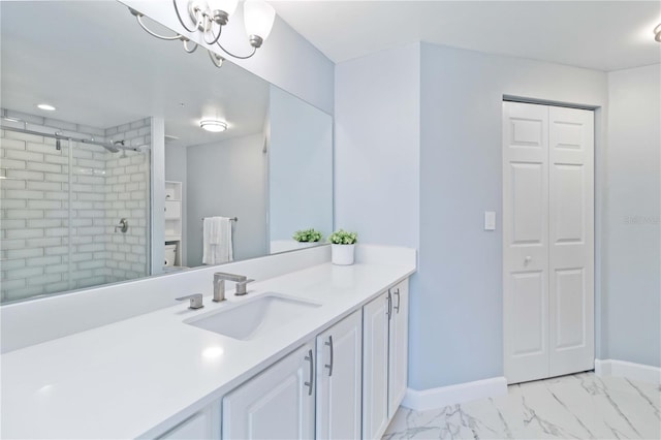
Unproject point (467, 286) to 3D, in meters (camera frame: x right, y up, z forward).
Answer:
(0.89, -0.44, 2.02)

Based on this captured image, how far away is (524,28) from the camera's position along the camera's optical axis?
5.84ft

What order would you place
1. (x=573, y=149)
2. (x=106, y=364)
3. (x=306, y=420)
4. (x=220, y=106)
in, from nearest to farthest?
(x=106, y=364)
(x=306, y=420)
(x=220, y=106)
(x=573, y=149)

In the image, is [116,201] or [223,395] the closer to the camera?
[223,395]

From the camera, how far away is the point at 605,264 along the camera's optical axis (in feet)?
7.76

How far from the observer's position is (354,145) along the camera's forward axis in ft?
7.02

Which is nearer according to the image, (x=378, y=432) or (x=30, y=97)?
(x=30, y=97)

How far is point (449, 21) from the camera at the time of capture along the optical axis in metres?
1.72

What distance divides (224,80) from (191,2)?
0.30m

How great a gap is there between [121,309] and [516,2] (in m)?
2.20

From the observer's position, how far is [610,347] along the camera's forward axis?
2371 millimetres

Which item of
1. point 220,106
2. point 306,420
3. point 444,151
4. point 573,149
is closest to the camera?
point 306,420

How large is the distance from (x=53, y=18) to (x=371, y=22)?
1441 millimetres

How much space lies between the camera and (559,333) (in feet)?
7.55

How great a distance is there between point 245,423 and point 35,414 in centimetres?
38

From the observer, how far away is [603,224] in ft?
7.73

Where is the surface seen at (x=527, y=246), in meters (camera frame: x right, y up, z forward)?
(1.41, -0.19, 2.21)

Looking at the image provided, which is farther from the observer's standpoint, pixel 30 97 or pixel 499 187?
pixel 499 187

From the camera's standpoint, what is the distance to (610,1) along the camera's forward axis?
1564 mm

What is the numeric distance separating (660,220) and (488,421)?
1.93 m

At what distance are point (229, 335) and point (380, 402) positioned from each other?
31.4 inches

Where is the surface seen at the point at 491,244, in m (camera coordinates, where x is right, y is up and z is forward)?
(1.07, -0.16, 2.07)

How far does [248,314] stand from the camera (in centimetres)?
125
